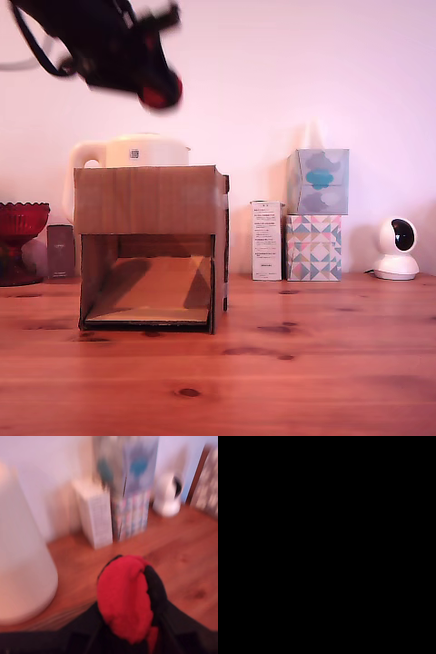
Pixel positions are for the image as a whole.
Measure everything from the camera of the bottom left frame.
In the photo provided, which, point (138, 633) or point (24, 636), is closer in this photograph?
point (24, 636)

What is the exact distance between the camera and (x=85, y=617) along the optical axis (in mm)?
90

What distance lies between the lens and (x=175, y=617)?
84 mm

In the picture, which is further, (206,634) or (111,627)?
(111,627)

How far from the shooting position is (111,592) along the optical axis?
85 millimetres

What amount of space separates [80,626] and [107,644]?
0.020m

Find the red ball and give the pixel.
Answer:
[126,597]

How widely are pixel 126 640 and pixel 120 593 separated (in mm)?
19

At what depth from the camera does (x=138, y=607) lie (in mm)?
83

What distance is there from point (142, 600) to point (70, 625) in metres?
0.030

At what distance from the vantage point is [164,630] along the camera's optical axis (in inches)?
3.26

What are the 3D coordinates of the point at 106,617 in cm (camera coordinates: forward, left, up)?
(8.5, 0.1, -3.0)

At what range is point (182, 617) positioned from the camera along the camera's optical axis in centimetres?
8.6

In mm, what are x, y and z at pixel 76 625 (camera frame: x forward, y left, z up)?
(84, 13, -32)

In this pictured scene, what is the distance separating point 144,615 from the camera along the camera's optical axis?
0.082 metres

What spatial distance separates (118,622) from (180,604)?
0.349 metres

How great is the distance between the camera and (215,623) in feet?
1.182
